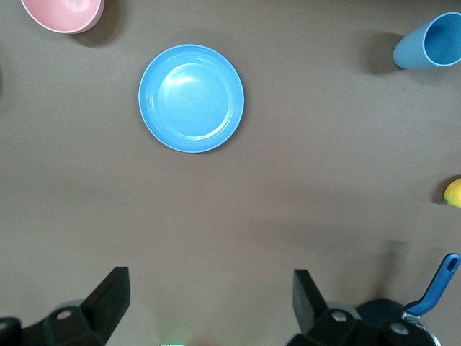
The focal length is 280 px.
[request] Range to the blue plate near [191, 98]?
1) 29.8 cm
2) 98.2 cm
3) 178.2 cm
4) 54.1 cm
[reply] 4
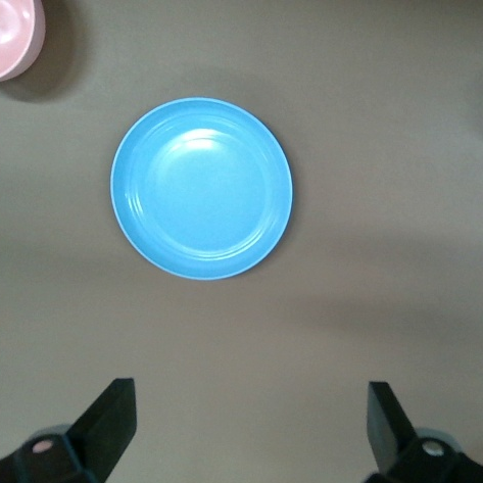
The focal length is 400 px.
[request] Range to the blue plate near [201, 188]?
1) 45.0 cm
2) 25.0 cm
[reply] 1
